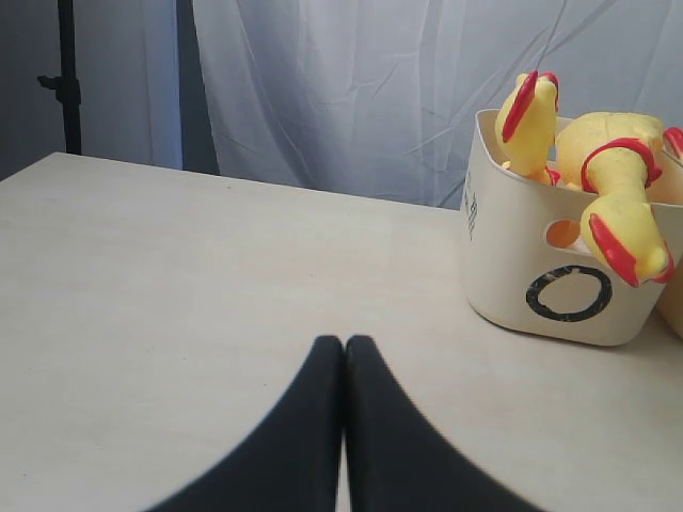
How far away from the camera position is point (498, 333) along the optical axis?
1.533 ft

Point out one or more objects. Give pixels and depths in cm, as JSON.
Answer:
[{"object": "dark stand", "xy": [69, 76], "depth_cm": 76.0}]

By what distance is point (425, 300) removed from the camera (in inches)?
19.61

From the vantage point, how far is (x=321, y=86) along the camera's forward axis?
0.818 metres

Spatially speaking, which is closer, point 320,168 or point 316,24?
point 316,24

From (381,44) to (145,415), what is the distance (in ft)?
1.965

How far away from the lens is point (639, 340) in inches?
18.94

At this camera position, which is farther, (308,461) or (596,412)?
(596,412)

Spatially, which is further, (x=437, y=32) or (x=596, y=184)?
(x=437, y=32)

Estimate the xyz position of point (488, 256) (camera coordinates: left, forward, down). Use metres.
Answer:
(-0.130, 0.460, 0.021)

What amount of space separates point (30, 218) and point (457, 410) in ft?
1.522

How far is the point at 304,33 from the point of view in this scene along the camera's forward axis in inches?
31.13

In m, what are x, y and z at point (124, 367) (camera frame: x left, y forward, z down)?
(0.155, 0.381, 0.097)

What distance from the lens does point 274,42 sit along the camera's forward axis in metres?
0.819

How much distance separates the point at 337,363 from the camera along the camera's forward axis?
10.1cm

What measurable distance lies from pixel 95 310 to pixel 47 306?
3.8 cm

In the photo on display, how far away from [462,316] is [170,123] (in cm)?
76.0

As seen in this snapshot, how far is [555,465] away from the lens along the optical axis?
347 mm
